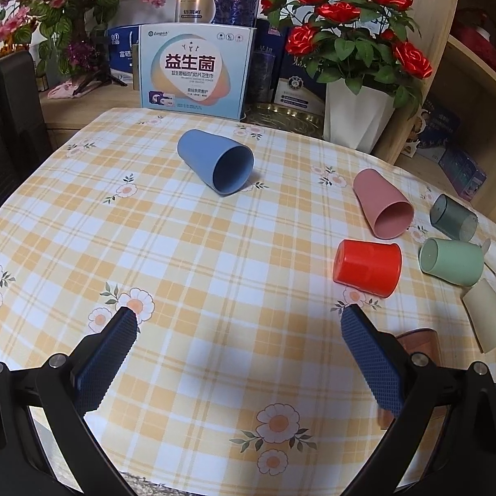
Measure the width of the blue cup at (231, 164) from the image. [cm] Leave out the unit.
6.2
